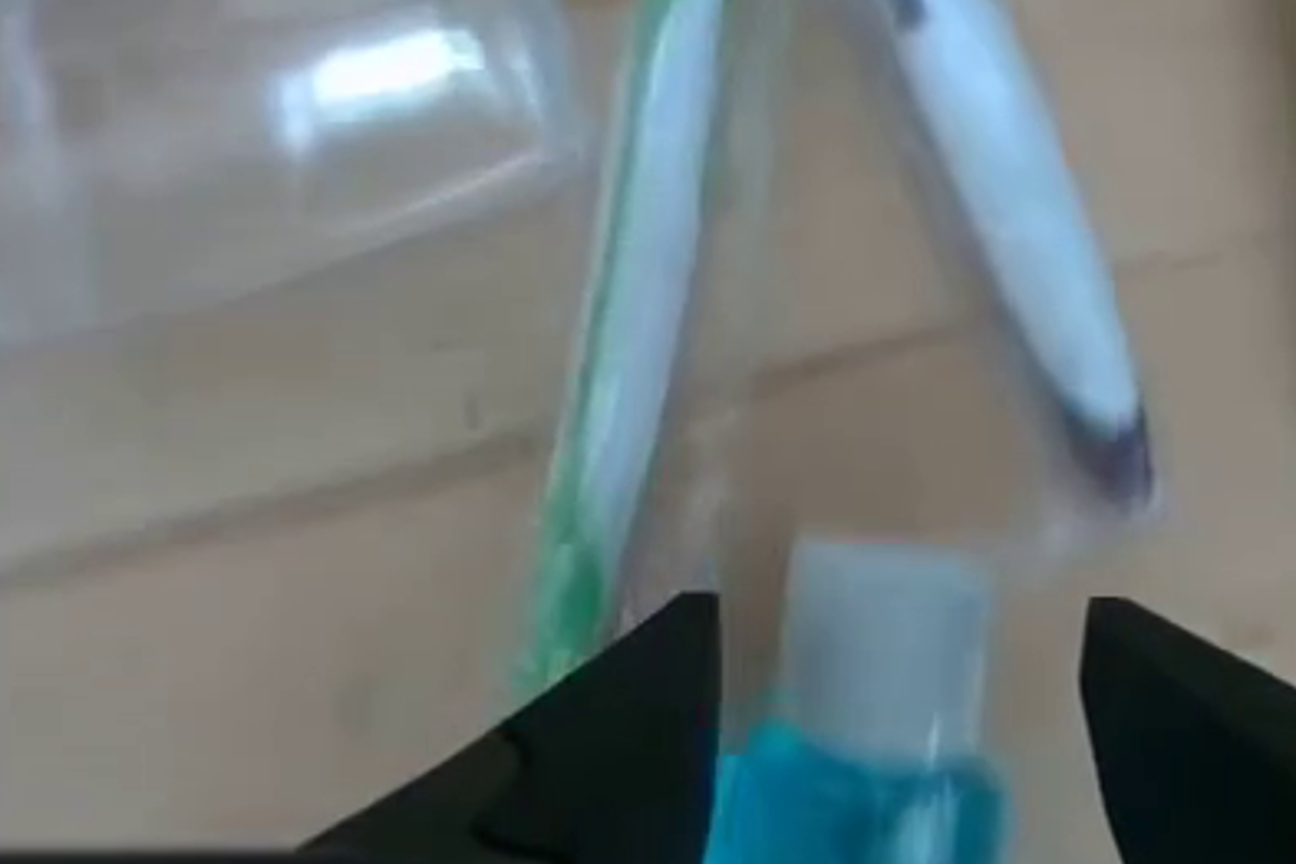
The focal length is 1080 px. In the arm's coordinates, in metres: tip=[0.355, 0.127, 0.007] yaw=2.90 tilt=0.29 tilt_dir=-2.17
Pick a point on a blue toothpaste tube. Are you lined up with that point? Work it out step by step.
Blue toothpaste tube: pixel (842, 819)
Spot straight below the gripper: (905, 637)
Gap right in the picture: about -0.007 m
Gap up in the picture: about -0.018 m
Picture right, in the arm's axes = (cos(yaw), sin(yaw)) = (cos(2.90), sin(2.90)) = (-0.971, 0.239)
Picture up, in the arm's axes = (-sin(yaw), cos(yaw)) = (-0.239, -0.971)
Move = gap right * picture right + gap up * picture up = -0.007 * (-0.971, 0.239) + (-0.018) * (-0.239, -0.971) = (0.011, 0.016) m
Target = tip + move = (0.355, 0.127) + (0.011, 0.016) = (0.366, 0.143) m
Length of the move = sqrt(0.011^2 + 0.016^2) = 0.019 m
Lined up (within 0.02 m)? 0.019 < 0.02, so yes
